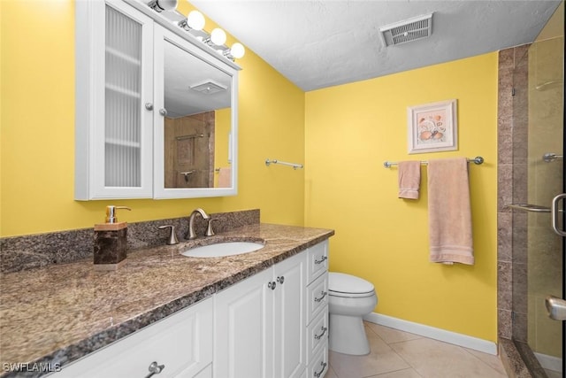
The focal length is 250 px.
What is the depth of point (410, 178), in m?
2.049
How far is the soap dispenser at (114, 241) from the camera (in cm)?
86.3
